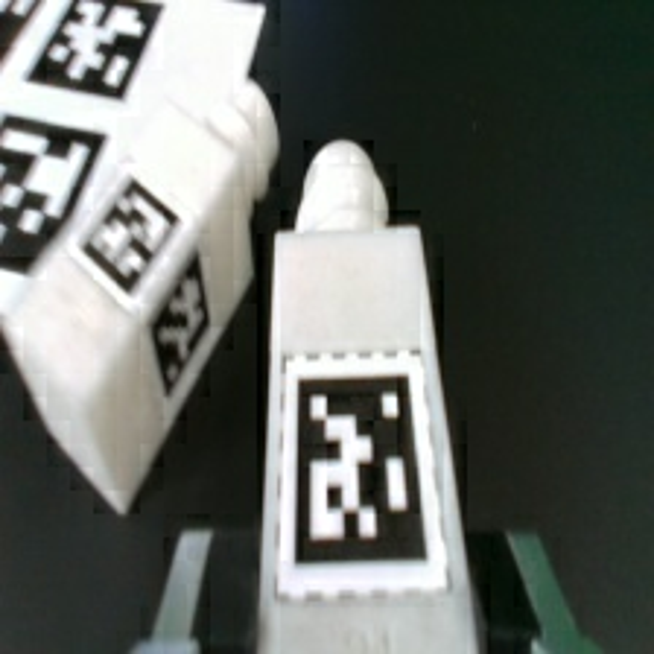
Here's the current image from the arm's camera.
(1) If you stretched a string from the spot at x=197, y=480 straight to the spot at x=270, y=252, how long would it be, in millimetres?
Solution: 57 mm
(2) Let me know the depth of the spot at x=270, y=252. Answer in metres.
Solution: 0.172 m
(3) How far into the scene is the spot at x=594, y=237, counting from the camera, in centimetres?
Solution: 17.5 cm
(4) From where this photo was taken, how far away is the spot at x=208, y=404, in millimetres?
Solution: 146 mm
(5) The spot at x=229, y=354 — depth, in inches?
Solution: 6.1 in
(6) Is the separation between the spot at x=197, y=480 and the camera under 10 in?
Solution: yes
